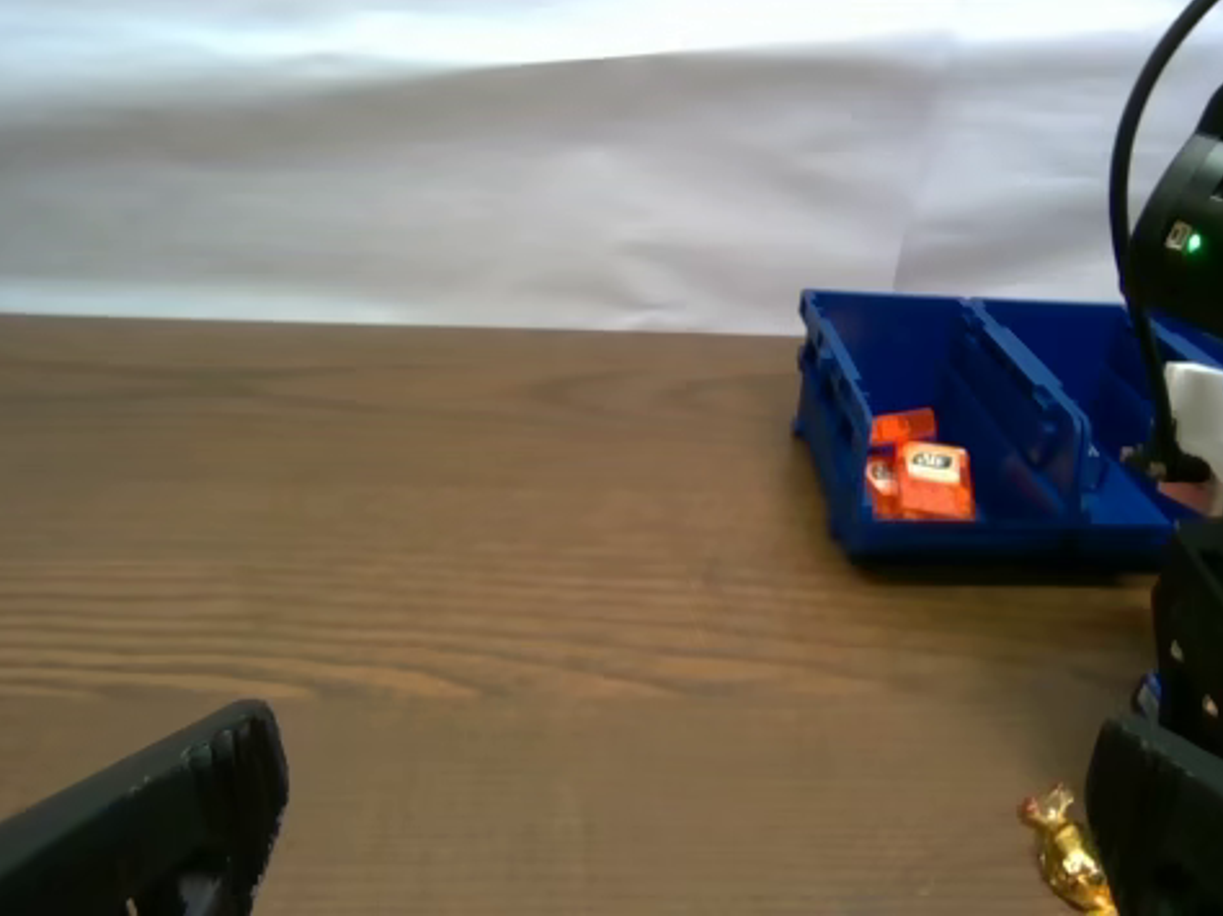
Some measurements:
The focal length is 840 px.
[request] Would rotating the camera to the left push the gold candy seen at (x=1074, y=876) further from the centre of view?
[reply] Yes.
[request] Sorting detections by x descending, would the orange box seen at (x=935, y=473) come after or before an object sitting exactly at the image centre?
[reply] Before.
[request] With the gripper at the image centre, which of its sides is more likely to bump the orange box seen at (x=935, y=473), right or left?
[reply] Right.
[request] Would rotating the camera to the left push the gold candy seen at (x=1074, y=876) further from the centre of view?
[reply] Yes.
